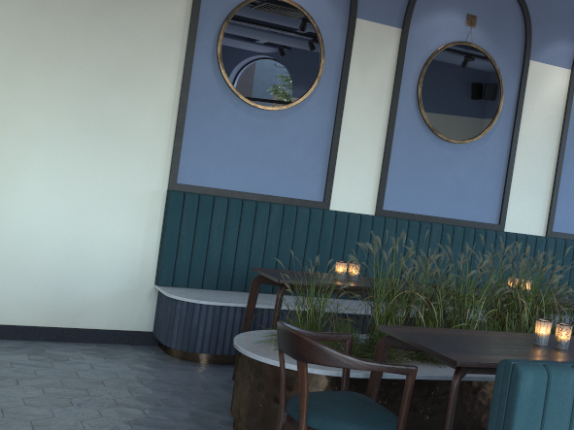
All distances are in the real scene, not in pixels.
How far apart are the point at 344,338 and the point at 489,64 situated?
4112mm

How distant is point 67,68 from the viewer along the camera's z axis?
6.03 metres

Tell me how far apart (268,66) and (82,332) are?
2367 millimetres

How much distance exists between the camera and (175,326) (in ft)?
19.8

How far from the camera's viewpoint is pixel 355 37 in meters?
6.80

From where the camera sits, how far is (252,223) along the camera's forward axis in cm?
655

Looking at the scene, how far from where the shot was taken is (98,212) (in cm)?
621

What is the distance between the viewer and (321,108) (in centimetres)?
675

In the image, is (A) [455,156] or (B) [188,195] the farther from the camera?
(A) [455,156]

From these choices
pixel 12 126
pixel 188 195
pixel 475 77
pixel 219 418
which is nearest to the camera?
pixel 219 418

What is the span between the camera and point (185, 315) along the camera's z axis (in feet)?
19.7

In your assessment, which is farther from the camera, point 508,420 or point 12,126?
point 12,126

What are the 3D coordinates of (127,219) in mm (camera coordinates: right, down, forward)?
(-1131, 35, 6286)

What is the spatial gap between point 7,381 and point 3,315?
42.8 inches

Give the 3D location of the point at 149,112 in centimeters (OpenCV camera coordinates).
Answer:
(-98, -73, 626)

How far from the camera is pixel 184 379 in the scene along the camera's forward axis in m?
5.58

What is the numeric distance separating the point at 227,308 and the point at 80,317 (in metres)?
1.07

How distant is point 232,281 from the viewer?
6.55 metres

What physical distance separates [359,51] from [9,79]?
8.56ft

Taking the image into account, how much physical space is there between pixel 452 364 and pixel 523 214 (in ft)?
14.6

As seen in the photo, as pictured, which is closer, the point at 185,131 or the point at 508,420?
the point at 508,420

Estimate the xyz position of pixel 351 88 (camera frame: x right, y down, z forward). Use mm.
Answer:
(510, -1002, 6826)

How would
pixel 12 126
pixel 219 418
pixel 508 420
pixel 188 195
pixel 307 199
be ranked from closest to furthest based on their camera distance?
pixel 508 420, pixel 219 418, pixel 12 126, pixel 188 195, pixel 307 199
